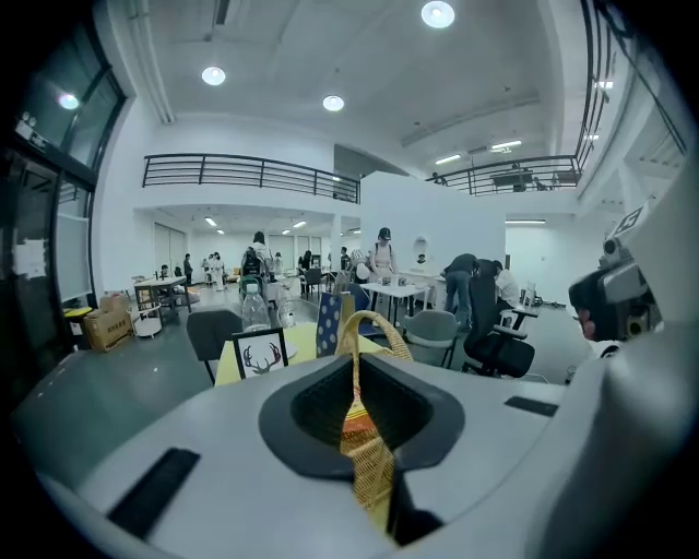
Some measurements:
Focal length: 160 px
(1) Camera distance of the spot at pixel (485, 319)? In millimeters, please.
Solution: 1142 millimeters
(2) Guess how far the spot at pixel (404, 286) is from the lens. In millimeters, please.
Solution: 2049 millimeters
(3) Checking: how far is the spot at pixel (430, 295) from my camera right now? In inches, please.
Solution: 126.2 inches
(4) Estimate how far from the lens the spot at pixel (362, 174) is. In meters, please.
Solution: 5.759 meters
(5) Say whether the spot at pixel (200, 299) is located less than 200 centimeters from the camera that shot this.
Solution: no
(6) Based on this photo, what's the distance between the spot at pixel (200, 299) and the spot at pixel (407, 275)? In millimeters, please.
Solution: 5823 millimeters
